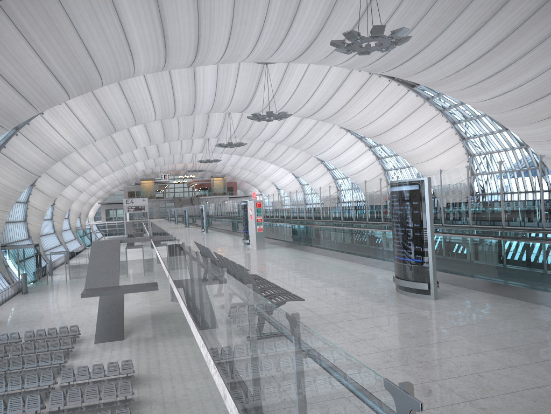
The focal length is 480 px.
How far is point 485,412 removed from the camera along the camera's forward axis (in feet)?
11.4

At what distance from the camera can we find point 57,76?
25991 mm

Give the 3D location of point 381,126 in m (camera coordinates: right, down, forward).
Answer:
(11.58, -8.75, 52.27)

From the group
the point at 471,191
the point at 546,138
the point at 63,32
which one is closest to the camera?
the point at 471,191

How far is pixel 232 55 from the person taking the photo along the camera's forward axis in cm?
3176

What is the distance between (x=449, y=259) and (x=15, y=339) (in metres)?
23.3

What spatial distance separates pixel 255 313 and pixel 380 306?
4513 millimetres

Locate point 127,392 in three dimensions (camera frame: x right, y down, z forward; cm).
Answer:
(-502, 626, 1616)

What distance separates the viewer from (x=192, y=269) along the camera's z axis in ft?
21.6

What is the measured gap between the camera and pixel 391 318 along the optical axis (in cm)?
632

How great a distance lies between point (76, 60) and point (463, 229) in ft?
75.0

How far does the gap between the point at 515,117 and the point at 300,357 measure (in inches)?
1632

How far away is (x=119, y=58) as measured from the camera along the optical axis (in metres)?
27.3

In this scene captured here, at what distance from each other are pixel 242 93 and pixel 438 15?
21.5 metres

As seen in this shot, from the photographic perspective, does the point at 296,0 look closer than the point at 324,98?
Yes

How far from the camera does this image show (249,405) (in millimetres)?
3341

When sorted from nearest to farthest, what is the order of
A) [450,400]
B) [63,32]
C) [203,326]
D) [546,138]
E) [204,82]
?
1. [450,400]
2. [203,326]
3. [63,32]
4. [546,138]
5. [204,82]

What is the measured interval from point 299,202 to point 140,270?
3864cm

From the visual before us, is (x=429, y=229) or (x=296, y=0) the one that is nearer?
(x=429, y=229)

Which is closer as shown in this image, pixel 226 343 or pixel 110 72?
pixel 226 343

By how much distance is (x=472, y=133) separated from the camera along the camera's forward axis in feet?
163

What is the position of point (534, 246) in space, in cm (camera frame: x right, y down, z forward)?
(369, 56, 679)

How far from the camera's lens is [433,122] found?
50230mm
